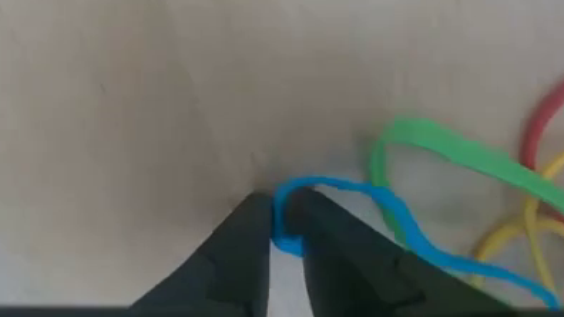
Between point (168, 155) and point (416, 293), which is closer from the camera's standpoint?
point (416, 293)

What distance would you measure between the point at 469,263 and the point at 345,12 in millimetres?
67

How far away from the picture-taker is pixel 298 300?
0.109 meters

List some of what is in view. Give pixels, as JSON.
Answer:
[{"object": "blue rubber band", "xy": [371, 209]}]

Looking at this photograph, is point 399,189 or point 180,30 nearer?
point 180,30

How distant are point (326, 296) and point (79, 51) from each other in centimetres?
6.3

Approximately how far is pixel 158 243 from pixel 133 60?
0.128ft

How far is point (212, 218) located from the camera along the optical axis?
3.77 inches

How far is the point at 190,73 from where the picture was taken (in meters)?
0.083

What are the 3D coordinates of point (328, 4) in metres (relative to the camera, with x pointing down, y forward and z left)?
(-0.028, 0.084, -0.008)

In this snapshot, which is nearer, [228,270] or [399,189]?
[228,270]

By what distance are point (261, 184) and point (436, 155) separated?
0.037 meters

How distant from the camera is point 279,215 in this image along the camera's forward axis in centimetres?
9.9

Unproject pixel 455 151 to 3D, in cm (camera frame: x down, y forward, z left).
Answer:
(-0.2, 10.0, -3.6)

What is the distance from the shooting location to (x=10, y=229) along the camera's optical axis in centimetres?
8.9

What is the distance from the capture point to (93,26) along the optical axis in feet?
0.254

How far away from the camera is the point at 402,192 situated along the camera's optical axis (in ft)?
0.336

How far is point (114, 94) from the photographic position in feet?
0.270
